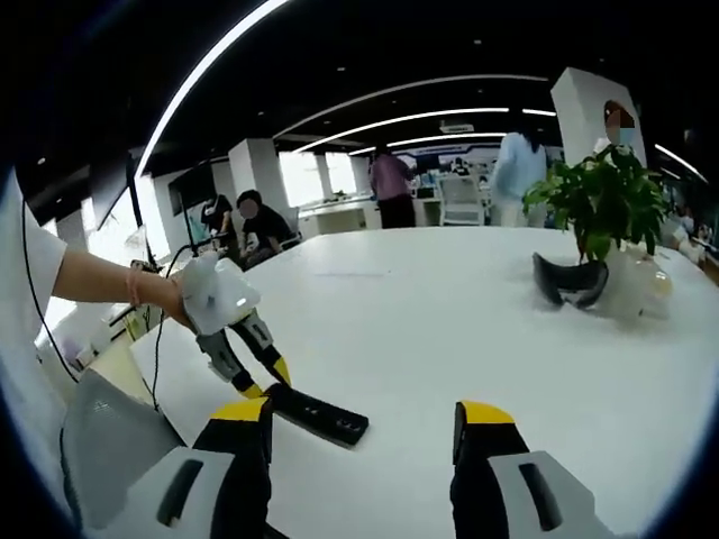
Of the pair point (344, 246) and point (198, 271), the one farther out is point (344, 246).
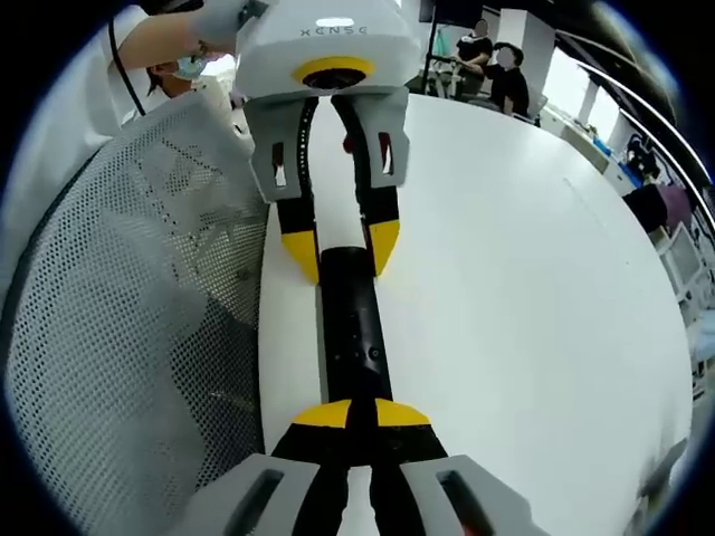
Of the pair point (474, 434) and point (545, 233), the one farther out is point (545, 233).
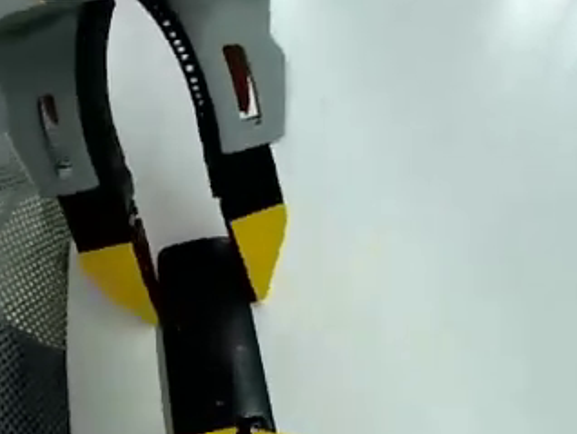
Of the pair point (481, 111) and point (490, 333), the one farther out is point (481, 111).
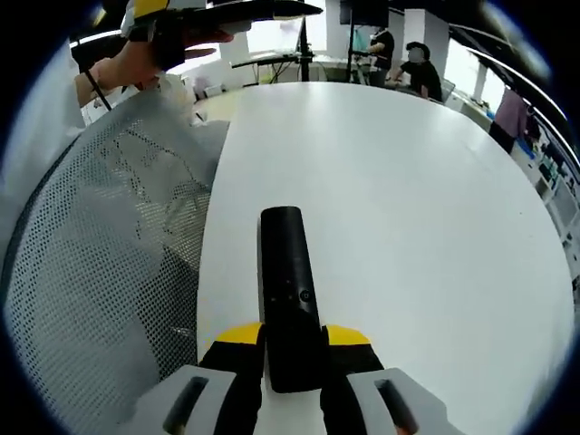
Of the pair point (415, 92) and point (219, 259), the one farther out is point (415, 92).
